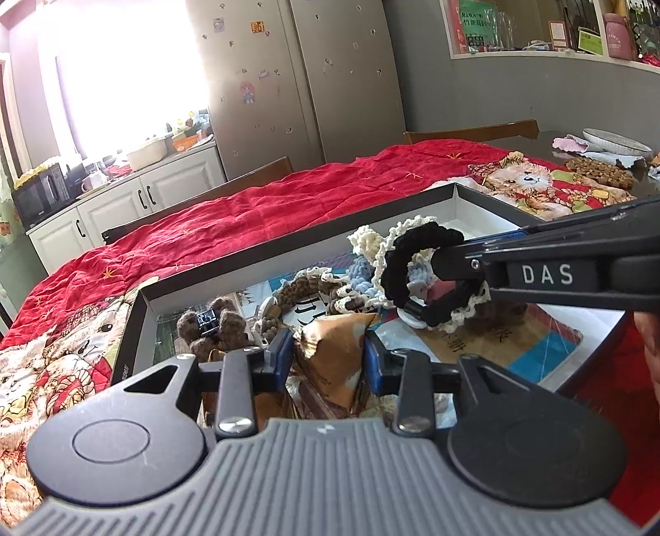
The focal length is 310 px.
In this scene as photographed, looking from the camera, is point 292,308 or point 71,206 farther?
point 71,206

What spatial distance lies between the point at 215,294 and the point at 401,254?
0.16m

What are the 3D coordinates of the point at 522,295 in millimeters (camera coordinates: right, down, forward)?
(66, 11, 89)

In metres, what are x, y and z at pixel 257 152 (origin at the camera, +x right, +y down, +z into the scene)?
(-0.296, -0.470, 1.236)

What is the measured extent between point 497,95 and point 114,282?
1.25m

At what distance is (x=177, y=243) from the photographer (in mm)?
377

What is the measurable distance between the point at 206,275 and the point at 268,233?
12.4 cm

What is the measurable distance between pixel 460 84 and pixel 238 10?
0.98 meters

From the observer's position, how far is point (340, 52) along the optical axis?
1.14m

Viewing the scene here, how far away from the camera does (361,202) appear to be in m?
0.37

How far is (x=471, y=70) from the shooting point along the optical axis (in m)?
0.94

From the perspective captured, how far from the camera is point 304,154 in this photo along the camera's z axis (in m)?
1.31

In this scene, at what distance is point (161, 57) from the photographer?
1459 mm

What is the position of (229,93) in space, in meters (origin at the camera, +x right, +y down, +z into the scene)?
(-0.399, -0.694, 1.080)

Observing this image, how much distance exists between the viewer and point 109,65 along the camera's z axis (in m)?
1.34

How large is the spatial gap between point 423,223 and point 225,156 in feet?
3.99

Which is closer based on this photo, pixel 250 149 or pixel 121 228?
pixel 121 228

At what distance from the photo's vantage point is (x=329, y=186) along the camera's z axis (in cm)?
46.2

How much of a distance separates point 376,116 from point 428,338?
1.39m

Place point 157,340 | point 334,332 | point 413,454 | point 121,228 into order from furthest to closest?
point 121,228
point 157,340
point 334,332
point 413,454

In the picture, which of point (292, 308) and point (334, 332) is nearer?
point (334, 332)

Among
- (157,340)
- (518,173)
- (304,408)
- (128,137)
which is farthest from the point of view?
(128,137)

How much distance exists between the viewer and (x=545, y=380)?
0.396 ft
